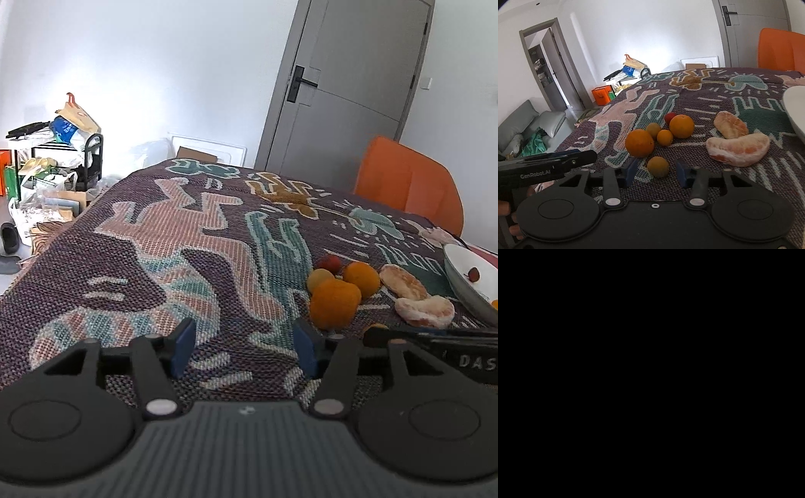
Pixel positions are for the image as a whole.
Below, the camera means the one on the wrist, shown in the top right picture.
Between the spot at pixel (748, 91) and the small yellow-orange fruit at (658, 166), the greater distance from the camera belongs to the spot at pixel (748, 91).
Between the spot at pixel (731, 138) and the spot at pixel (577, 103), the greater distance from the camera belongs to the spot at pixel (577, 103).
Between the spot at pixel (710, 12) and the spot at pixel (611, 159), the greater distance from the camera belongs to the spot at pixel (710, 12).
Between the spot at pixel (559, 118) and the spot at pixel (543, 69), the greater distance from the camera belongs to the spot at pixel (543, 69).
